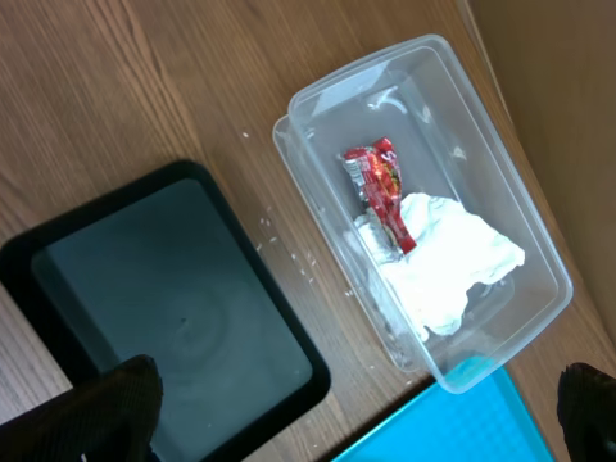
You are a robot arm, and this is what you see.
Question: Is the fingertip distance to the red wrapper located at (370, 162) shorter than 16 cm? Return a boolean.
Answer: false

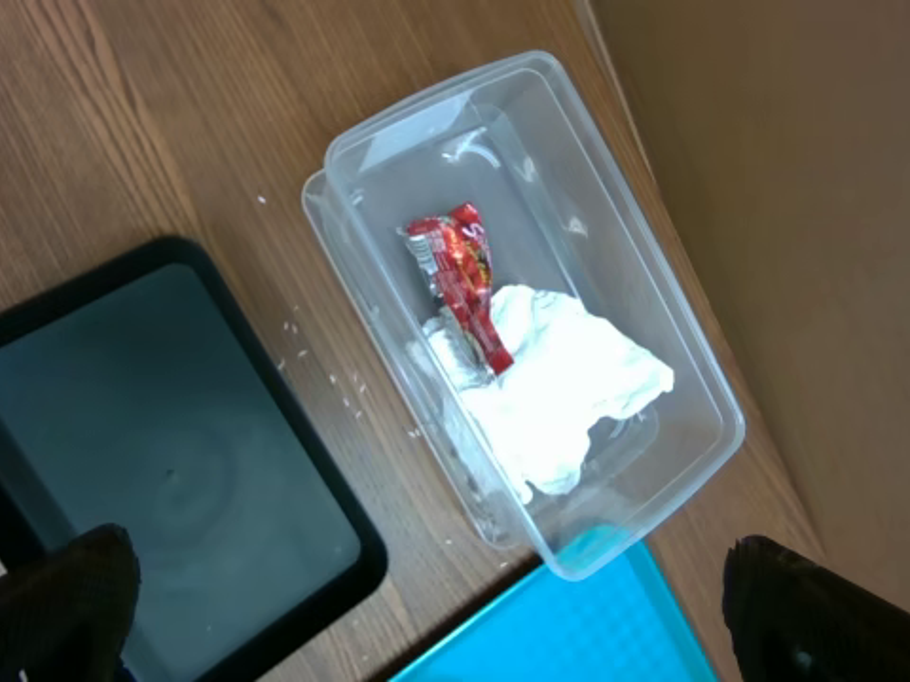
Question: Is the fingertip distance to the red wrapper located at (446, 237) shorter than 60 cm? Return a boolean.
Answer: true

